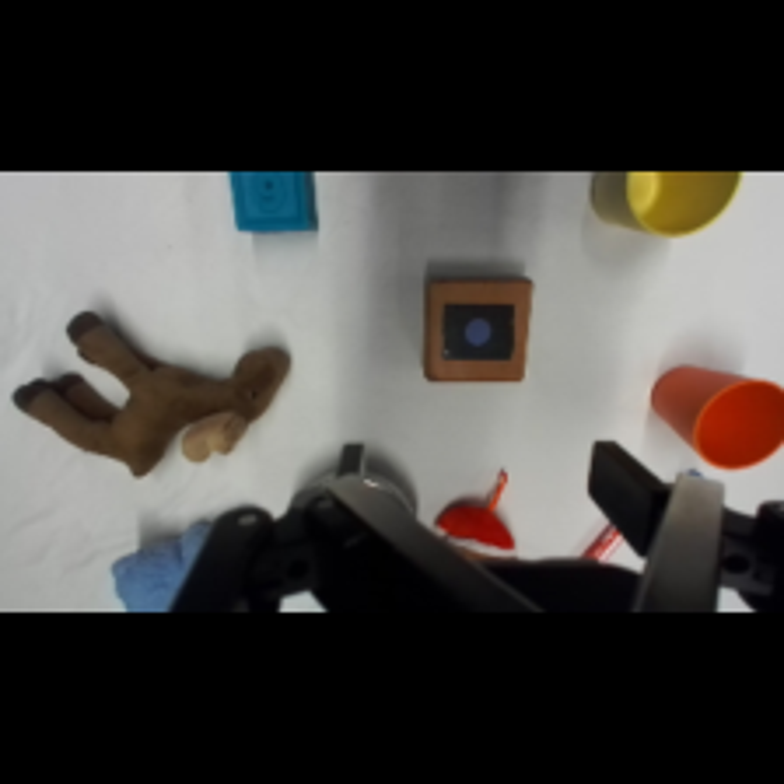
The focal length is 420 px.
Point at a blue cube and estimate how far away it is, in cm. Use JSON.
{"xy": [274, 201], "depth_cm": 32.1}
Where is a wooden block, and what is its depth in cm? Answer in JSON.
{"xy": [477, 327], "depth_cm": 36.1}
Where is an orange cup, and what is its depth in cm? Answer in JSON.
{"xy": [722, 418], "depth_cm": 39.8}
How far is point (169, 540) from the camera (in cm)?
46.3
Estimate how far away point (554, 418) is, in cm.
42.5
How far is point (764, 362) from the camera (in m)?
0.409
